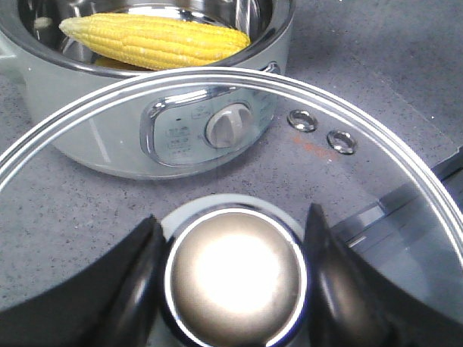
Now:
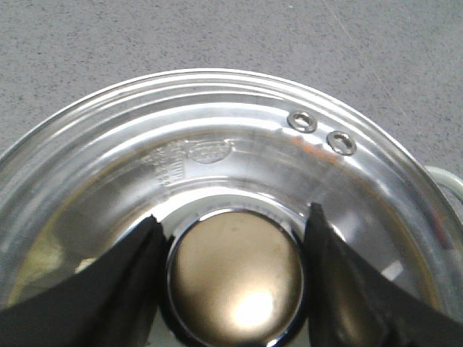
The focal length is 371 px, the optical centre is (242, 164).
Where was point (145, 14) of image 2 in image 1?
out of view
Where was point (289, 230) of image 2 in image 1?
moved
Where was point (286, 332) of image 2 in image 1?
moved
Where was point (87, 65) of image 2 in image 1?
out of view
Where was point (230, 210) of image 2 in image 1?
moved
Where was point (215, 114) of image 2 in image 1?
out of view
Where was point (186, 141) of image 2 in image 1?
out of view
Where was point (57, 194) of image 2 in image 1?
out of view
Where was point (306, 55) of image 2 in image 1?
out of view
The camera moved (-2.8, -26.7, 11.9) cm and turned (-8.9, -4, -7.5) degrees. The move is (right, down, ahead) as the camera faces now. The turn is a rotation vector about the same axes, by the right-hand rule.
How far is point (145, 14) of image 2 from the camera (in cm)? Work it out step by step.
Match in image 1: out of view, so can't triangulate
Estimated depth ≈ 42.5 cm
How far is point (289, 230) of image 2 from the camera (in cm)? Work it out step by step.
Match in image 1: it moved, so can't triangulate
Estimated depth ≈ 11.2 cm
